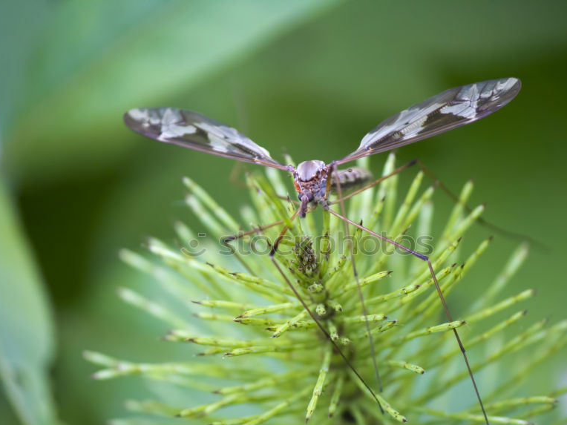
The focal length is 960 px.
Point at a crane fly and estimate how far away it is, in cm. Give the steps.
Position in the image: (329, 175)
Edge pixels: (127, 124), (510, 101)
Apparent size = √((510 - 127)² + (124 - 101)²) = 384 px
Actual size ≈ 4.8 cm
Depth = focal length · actual size / apparent size = 960 · 4.8 / 384 = 12.0 cm
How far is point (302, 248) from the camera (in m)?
0.109
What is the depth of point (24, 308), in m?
0.155
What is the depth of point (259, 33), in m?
0.163
